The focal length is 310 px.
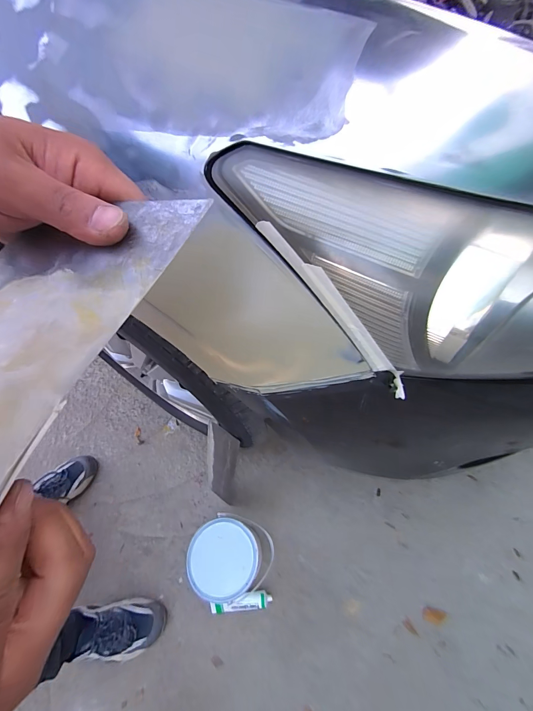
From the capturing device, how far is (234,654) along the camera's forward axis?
711 mm

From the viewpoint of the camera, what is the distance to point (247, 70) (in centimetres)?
26.0

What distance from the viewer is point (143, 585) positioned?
790 mm

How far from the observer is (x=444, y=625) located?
2.411 feet

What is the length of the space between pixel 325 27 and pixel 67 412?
3.693 ft

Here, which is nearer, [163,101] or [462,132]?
[163,101]

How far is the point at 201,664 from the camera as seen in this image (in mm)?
710

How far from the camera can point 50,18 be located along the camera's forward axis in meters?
0.279

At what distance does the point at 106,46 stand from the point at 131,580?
1010mm

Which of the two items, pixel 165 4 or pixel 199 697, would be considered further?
pixel 199 697

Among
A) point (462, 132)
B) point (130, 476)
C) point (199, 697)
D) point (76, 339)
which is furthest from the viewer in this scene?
point (130, 476)

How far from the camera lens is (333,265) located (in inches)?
10.93

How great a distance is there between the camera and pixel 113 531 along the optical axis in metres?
0.853

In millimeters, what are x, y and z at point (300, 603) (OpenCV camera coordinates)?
(80, 590, 747)

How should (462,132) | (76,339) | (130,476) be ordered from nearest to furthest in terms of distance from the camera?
(76,339)
(462,132)
(130,476)

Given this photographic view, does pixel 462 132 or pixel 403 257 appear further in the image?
pixel 462 132

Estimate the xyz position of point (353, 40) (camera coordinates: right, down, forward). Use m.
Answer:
(0.070, -0.253, 0.251)

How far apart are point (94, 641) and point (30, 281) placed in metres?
0.851

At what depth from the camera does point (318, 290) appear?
11.58 inches

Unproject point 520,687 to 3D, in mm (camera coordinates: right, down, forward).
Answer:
(551, 720, 681)

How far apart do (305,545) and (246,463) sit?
26.8cm

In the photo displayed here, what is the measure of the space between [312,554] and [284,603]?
0.123 metres

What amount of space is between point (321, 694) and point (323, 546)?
282 mm
